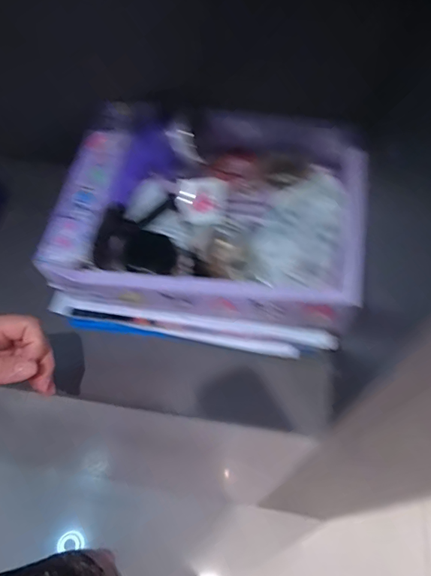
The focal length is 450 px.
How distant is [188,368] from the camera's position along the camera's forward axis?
0.484 meters

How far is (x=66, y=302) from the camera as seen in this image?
0.511 m

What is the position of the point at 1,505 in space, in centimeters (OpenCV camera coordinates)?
(-60.4, 61.4, 126.2)

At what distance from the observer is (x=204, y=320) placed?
1.592 ft

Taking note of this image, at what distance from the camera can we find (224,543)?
1.248 meters

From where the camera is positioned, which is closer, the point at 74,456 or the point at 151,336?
the point at 151,336

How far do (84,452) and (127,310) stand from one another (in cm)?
99.3

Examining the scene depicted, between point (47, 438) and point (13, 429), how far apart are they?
3.83 inches

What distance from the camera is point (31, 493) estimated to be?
1.287m

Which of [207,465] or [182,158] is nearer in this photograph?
[182,158]

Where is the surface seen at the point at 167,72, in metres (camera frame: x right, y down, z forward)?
(-0.052, -0.231, 0.480)

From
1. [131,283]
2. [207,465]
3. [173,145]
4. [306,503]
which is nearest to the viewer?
[131,283]

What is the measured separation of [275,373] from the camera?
463 millimetres

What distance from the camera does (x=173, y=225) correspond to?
1.605ft

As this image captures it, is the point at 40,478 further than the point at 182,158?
Yes

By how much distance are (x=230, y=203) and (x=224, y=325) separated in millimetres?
134

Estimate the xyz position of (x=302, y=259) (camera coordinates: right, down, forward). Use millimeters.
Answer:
(88, -28, 448)

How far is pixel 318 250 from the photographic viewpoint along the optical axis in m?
0.444

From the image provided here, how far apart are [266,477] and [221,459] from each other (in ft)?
0.460

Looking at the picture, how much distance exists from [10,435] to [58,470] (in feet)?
0.571

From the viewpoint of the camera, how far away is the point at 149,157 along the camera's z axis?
0.483 meters

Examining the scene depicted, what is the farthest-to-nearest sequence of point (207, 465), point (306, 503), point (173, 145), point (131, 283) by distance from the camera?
1. point (207, 465)
2. point (306, 503)
3. point (173, 145)
4. point (131, 283)

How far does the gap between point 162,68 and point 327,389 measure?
0.375 meters
